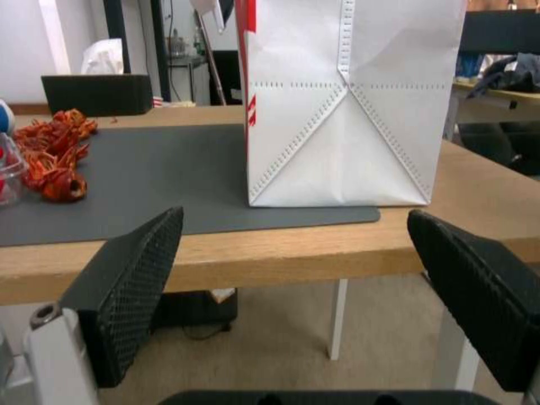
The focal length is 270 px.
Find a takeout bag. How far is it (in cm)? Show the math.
Pixel: (347, 77)
Edges: (244, 103), (448, 103)
Apparent span = 448 - 244 = 204 px
Actual span ≈ 20.0 cm
Depth = focal length × actual span / apparent span = 270 × 20.0 / 204 = 26.5 cm
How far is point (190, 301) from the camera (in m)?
1.35
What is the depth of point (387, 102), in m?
0.27
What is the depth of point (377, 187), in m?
0.30
